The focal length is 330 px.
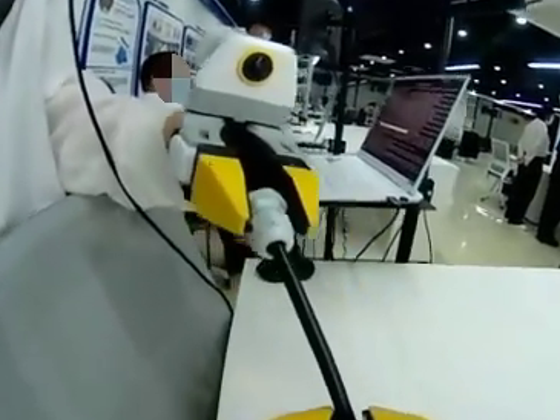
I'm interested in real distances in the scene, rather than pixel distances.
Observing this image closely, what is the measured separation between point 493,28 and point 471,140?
2152 mm

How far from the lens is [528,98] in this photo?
13.827 ft

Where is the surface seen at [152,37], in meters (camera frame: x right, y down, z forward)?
(-1.077, -1.387, 2.183)

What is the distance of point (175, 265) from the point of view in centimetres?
38.3

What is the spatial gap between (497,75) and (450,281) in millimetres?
5501

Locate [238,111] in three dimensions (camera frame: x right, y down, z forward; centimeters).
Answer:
(-3.2, -7.2, 22.9)

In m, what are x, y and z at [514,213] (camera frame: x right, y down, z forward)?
(2.685, -0.057, 3.053)

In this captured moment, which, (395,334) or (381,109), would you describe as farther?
(381,109)

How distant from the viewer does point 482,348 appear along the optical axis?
14.56 inches

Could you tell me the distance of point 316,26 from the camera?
1220 millimetres

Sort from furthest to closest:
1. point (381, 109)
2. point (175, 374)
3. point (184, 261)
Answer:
point (381, 109) → point (184, 261) → point (175, 374)

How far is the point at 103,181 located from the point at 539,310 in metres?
0.718

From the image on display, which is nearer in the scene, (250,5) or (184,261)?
(184,261)

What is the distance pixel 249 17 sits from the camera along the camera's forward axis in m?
4.023

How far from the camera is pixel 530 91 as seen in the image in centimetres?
412.8

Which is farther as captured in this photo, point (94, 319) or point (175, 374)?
point (175, 374)

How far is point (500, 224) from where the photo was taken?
3.048 metres

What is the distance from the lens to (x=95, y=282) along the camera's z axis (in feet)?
0.839

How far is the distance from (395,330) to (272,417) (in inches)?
9.08

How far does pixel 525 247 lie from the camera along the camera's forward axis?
2.483 meters

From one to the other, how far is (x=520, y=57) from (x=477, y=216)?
3005 mm

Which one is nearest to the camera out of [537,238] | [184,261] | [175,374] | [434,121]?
[175,374]

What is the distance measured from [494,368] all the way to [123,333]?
0.455 metres
